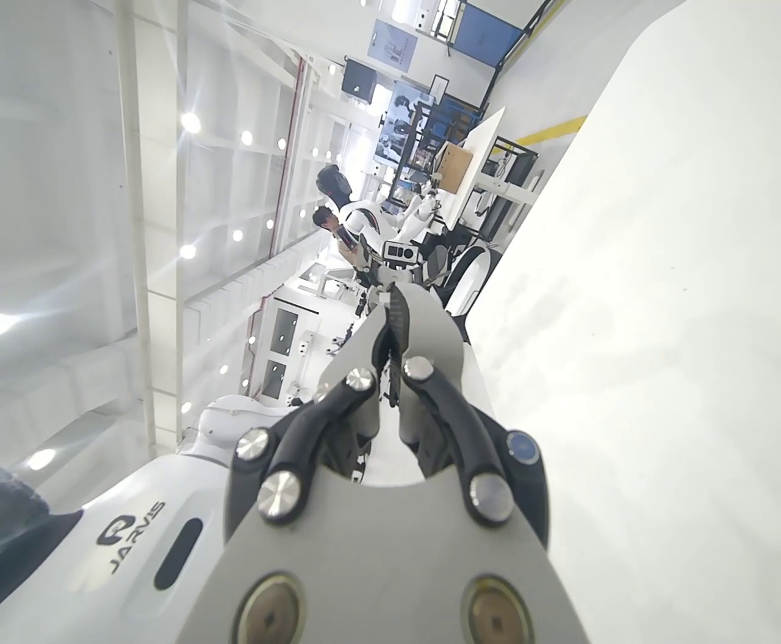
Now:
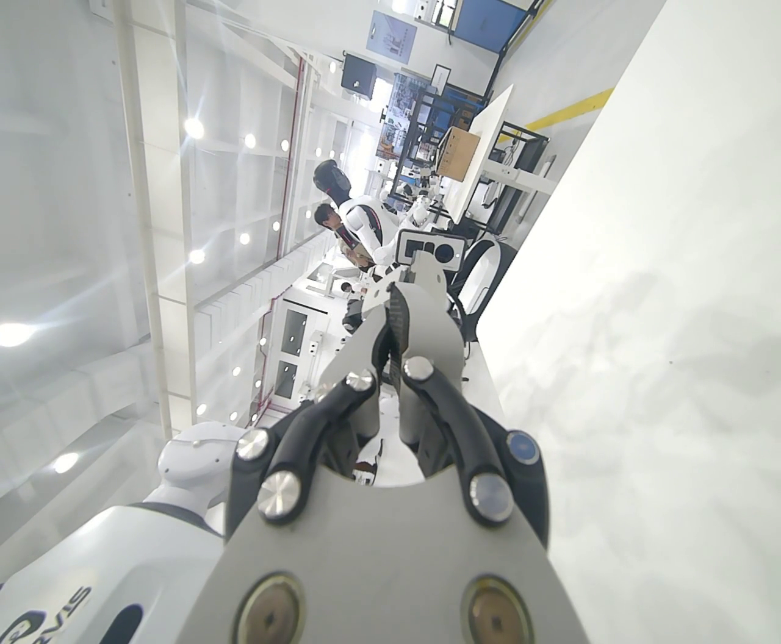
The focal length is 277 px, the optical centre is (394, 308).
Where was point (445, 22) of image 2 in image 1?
[444, 32]
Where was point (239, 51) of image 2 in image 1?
[239, 49]
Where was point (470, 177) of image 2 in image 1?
[464, 188]
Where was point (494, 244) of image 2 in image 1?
[485, 250]
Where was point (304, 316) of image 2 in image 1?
[294, 315]
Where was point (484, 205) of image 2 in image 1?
[477, 212]
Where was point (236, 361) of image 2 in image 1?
[224, 359]
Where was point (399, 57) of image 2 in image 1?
[400, 65]
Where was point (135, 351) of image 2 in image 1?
[120, 346]
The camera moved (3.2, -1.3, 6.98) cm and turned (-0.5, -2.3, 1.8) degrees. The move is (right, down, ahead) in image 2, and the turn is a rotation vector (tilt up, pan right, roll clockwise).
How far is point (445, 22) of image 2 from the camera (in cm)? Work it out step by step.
Same point in image 1: (444, 32)
Lens distortion: small
With the camera's turn undone = (444, 32) rotated by (0.5, 2.3, -1.8) degrees = (447, 23)
Shift in x = 447 − 445 = 2 px, too small to triangulate
Estimated depth ≈ 410.6 cm
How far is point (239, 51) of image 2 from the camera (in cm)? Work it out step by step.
Same point in image 1: (239, 49)
Lens distortion: small
With the camera's turn undone = (239, 49) rotated by (0.5, 2.3, -1.8) degrees = (244, 55)
Shift in x = 244 − 239 = 5 px, too small to triangulate
Estimated depth ≈ 356.2 cm
